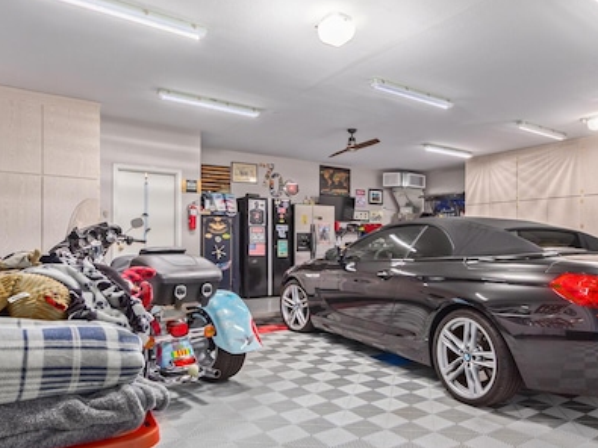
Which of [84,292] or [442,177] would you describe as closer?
[84,292]

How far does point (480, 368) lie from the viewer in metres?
2.54

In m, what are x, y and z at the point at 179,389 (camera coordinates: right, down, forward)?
(-0.76, 1.07, 2.97)

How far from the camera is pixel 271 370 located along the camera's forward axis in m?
3.34

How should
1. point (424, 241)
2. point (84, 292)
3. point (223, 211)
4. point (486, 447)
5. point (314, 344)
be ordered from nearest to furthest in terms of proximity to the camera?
point (84, 292) < point (486, 447) < point (424, 241) < point (314, 344) < point (223, 211)

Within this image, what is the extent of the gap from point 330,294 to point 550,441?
2181 mm

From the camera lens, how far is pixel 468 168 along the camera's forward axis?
899 centimetres

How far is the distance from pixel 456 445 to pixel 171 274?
185 centimetres

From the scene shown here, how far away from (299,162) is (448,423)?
800 centimetres

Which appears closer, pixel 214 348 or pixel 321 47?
pixel 214 348

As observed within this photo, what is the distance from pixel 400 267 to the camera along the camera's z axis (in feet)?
10.5

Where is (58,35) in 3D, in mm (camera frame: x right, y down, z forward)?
(-2039, -1610, 4207)

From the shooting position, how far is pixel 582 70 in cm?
439

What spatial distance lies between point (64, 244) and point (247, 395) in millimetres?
1410

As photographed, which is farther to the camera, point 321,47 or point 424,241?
point 321,47

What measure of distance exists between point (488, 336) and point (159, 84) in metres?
4.53

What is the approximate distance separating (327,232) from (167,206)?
3.30 meters

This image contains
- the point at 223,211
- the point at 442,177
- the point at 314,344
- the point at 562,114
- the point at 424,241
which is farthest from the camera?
the point at 442,177

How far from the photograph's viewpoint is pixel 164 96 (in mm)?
5679

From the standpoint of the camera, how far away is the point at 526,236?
2.81 m

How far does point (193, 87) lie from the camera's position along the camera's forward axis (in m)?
5.48

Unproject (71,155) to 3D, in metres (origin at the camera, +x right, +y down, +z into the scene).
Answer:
(-2.79, -0.85, 6.03)

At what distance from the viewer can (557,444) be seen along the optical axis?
201cm
